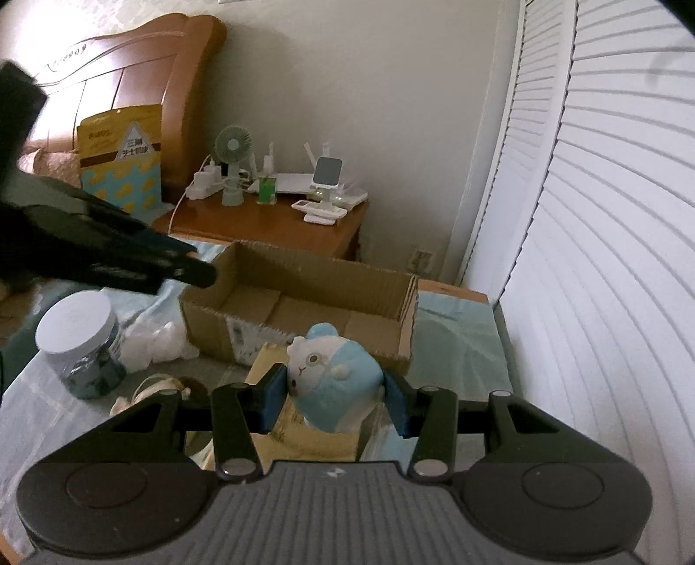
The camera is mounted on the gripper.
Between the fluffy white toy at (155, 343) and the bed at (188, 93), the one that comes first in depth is the fluffy white toy.
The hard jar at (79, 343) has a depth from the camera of 21.6 cm.
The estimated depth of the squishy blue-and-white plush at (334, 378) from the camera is 12.7 cm.
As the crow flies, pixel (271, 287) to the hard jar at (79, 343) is 24.7 cm.
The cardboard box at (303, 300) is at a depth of 40.8 cm.
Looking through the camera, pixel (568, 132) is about 31.4 cm away.
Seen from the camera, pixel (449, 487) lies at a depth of 4.8 cm.
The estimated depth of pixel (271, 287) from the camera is 41.1 cm.
